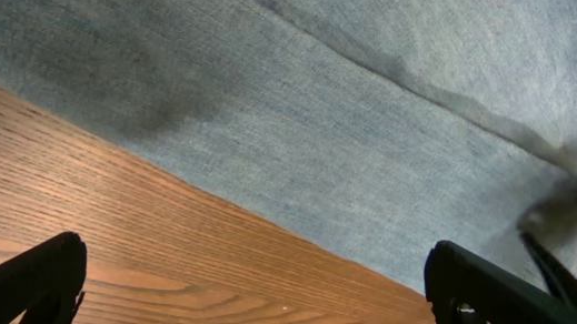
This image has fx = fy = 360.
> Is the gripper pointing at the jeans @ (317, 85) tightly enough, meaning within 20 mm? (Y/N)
N
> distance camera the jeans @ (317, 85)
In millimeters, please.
197 mm
